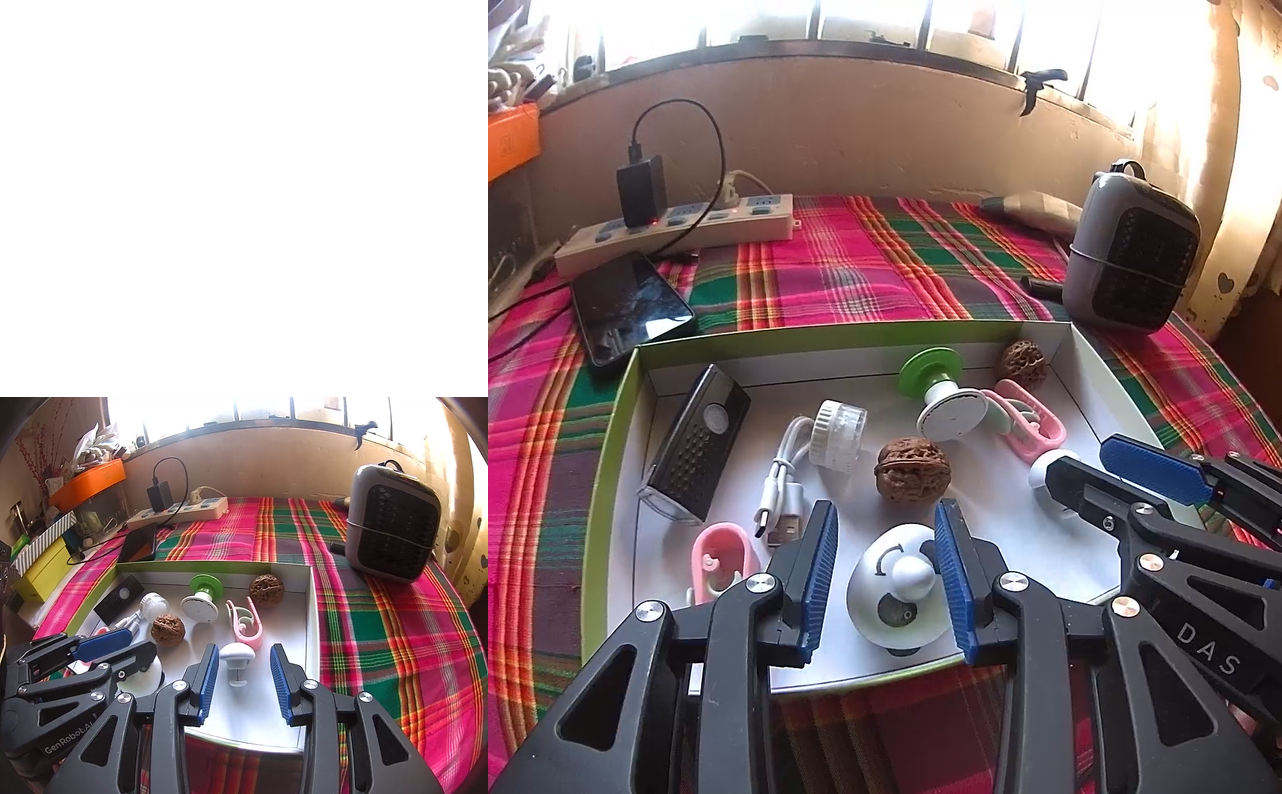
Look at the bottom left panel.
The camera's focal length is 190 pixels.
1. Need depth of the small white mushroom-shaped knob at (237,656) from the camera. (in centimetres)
Close to 12.0cm.
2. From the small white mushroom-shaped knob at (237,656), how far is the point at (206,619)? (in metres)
Just about 0.057m.
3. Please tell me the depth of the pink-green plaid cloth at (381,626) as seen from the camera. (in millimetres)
About 147mm.
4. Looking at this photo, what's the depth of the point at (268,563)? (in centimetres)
Close to 16.6cm.
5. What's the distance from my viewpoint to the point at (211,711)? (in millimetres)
Somewhere near 118mm.
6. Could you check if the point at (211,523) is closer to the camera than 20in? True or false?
True.
